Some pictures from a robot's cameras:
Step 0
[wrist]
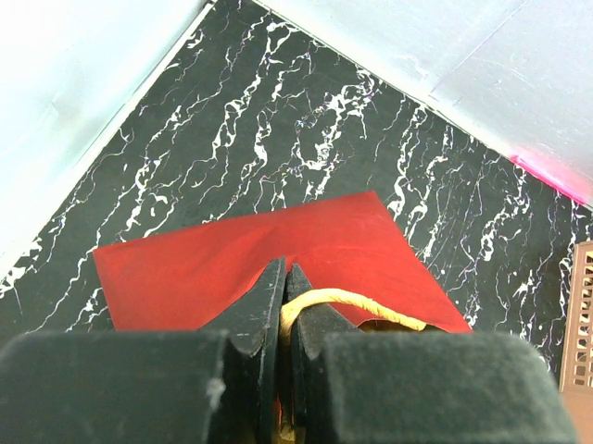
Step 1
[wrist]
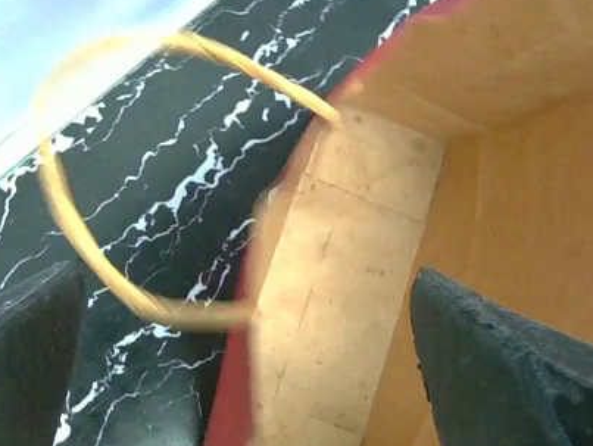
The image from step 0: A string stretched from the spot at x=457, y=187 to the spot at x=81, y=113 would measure 21.7 in.
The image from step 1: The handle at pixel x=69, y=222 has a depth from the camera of 16.4 in.
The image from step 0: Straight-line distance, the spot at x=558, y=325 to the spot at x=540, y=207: 7.8 in.
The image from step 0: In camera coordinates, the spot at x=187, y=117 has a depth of 19.8 in.
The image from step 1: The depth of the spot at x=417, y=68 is 14.3 in.
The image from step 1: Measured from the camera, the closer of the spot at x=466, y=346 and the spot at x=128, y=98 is the spot at x=466, y=346.
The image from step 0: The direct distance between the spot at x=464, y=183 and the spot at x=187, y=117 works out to 17.6 in.
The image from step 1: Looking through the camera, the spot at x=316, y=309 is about 17.1 in away.
